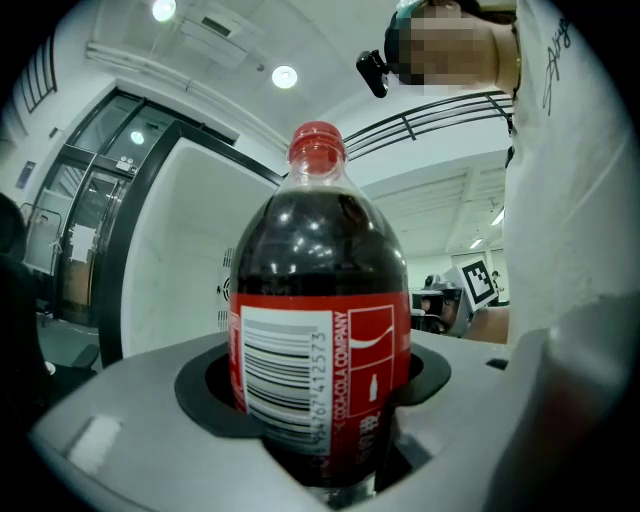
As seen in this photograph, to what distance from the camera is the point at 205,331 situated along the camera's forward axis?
0.872ft

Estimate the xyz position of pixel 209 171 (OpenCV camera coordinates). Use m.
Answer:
(-0.142, -0.107, 0.154)

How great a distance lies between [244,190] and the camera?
201 mm

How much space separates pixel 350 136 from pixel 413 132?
102.9cm

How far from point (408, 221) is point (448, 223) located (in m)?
1.115

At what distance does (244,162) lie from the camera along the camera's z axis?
0.563 feet

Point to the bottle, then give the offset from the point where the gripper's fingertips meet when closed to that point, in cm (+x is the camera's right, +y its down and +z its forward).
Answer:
(320, 331), offset (-0.8, -2.6, -6.0)

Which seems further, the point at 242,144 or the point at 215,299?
the point at 242,144

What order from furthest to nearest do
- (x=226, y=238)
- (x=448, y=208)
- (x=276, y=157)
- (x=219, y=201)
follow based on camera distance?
(x=276, y=157) → (x=448, y=208) → (x=226, y=238) → (x=219, y=201)

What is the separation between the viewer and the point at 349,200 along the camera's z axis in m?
0.070

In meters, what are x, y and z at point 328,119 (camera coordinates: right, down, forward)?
(0.170, -2.702, 2.418)

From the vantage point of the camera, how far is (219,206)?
0.232 meters

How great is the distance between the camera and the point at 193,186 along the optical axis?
6.62 inches

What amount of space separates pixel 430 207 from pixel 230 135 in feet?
14.548

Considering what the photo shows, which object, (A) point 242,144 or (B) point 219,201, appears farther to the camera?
(A) point 242,144

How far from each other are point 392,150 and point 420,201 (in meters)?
1.059

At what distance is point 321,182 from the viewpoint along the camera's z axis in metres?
0.075

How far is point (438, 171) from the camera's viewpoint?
149.2 cm
